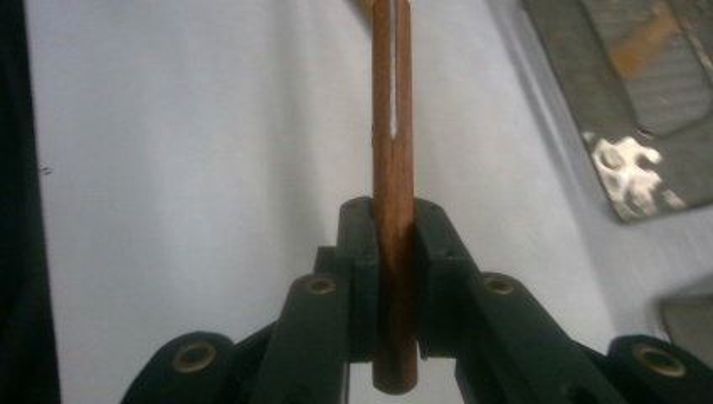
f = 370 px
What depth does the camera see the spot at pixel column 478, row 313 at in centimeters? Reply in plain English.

About 6.2 cm.

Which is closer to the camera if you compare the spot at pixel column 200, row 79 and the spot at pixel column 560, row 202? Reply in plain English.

The spot at pixel column 200, row 79 is in front.

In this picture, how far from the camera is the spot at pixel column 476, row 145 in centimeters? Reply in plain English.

It's 17.9 cm away.

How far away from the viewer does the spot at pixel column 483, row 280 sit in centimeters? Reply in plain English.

Maybe 6.9 cm.

